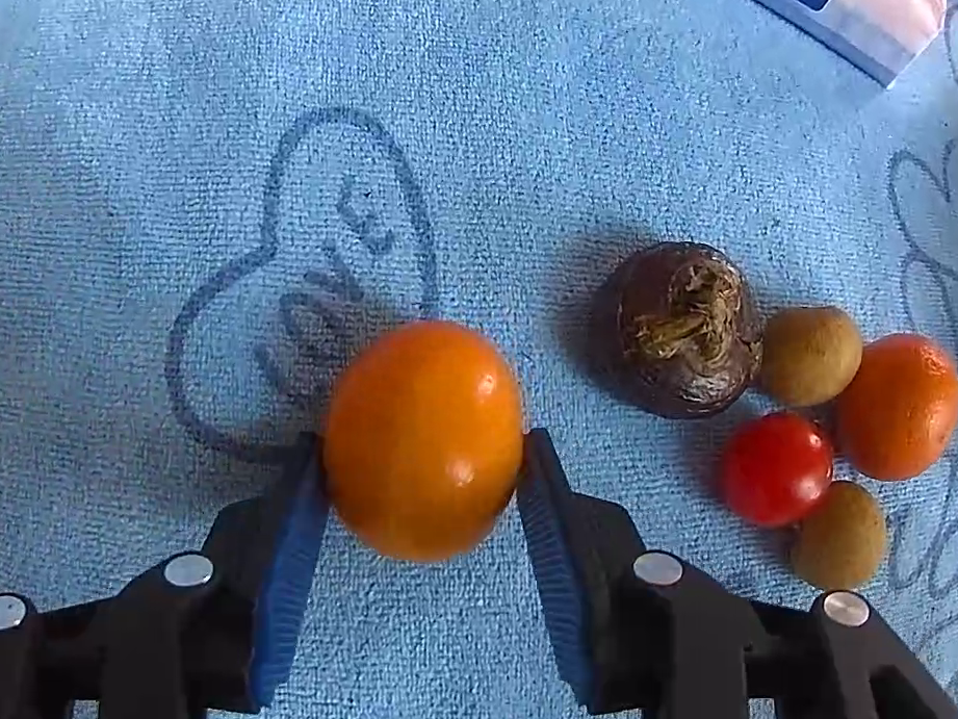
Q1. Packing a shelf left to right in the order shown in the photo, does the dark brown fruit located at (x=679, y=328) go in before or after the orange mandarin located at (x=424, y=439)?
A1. after

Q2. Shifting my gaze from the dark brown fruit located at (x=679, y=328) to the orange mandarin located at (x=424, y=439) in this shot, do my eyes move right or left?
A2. left

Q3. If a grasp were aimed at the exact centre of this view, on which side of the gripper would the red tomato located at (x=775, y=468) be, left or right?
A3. right

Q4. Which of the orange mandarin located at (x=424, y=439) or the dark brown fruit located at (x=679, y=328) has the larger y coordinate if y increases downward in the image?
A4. the orange mandarin

